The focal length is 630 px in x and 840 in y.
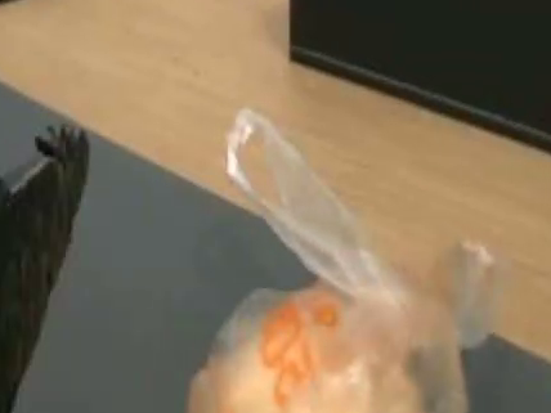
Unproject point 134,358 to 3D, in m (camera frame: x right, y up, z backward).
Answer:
(-0.061, -0.049, -0.279)

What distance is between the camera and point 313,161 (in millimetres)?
379

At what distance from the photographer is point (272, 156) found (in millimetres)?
252

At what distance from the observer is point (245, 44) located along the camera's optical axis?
49.2 centimetres

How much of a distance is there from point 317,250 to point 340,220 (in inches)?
0.51

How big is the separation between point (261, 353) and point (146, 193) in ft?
0.577

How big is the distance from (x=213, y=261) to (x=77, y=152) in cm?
19.6

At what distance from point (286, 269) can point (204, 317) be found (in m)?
0.046

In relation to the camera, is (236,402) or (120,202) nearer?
(236,402)

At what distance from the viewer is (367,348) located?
191mm

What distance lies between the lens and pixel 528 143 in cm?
38.5

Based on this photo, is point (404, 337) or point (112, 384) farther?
point (112, 384)

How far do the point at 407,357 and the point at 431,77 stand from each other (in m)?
0.246

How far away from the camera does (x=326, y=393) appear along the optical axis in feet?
0.611

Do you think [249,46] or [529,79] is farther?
[249,46]

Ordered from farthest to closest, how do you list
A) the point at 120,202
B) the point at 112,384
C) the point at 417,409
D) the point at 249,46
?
the point at 249,46, the point at 120,202, the point at 112,384, the point at 417,409

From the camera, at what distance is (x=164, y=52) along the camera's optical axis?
482 millimetres

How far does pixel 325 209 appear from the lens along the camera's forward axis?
0.233 metres

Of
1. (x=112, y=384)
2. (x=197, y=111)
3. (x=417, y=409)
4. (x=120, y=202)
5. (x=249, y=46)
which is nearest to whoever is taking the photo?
(x=417, y=409)

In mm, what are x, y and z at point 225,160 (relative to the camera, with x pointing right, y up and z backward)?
(-30, 21, -384)

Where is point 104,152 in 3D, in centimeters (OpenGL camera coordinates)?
(-10.4, 2.5, -38.6)

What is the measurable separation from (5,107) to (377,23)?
0.833 ft

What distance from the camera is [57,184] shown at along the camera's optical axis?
114 millimetres
